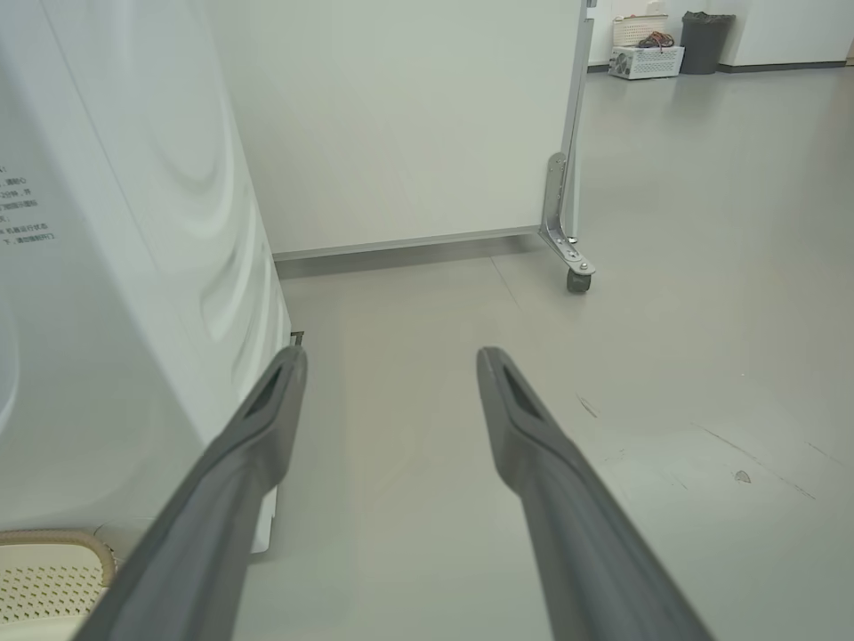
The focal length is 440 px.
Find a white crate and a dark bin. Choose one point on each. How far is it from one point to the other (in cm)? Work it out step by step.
White crate: pixel (645, 60), depth ~ 270.5 cm
Dark bin: pixel (704, 41), depth ~ 270.1 cm
Offset in the image plane ~ 43.4 cm
Depth offset = 270.5 - 270.1 = 0.4 cm
Distance = sqrt(offset in the image plane**2 + depth offset**2) = sqrt(43.4**2 + 0.4**2) = 43.4 cm
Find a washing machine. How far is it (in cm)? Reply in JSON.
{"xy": [73, 268], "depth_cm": 25.3}
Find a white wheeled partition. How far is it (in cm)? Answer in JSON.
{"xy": [570, 205], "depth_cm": 91.1}
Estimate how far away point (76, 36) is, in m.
0.244
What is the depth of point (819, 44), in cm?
268.9
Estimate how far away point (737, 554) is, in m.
0.472
